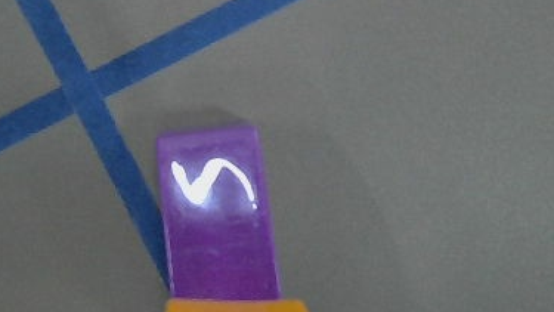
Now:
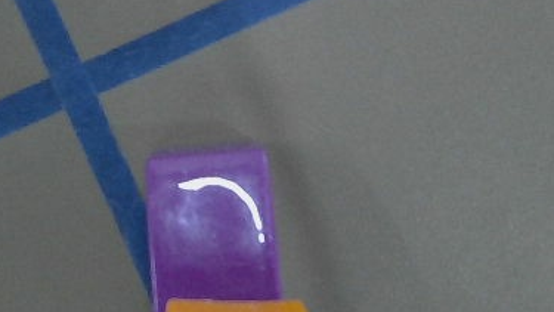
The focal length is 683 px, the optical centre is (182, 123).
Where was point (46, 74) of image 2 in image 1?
[58, 83]
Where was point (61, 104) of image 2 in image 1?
[72, 108]
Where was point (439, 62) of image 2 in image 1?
[395, 56]
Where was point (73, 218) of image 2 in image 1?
[88, 206]
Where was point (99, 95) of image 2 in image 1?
[105, 99]
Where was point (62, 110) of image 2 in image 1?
[74, 113]
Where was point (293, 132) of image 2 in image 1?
[274, 122]
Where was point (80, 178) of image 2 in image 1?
[93, 171]
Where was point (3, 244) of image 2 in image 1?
[29, 233]
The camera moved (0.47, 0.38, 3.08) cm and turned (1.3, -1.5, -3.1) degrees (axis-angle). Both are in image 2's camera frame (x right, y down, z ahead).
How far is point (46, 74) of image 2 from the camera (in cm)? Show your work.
In image 1: (58, 83)
Lens distortion: small
Without the rotation = (58, 83) rotated by (-1.3, 1.5, 3.1) degrees = (78, 93)
Disparity in x = 78 - 46 = 32 px
Pixels from centre = 78 - 182 = -104 px
Depth = (focal length * move right - pixels from centre * move ahead) / disparity = (683 * 0.47 - (-104) * 3.08) / 32 = (321.01 - (-320.32)) / 32 = 641.33 / 32 = 20.0 cm
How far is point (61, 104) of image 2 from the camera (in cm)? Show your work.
In image 1: (72, 108)
Lens distortion: small
Without the rotation = (72, 108) rotated by (-1.3, 1.5, 3.1) degrees = (91, 118)
Disparity in x = 91 - 61 = 30 px
Pixels from centre = 91 - 182 = -91 px
Depth = (focal length * move right - pixels from centre * move ahead) / disparity = (683 * 0.47 - (-91) * 3.08) / 30 = (321.01 - (-280.28)) / 30 = 601.29 / 30 = 20.0 cm
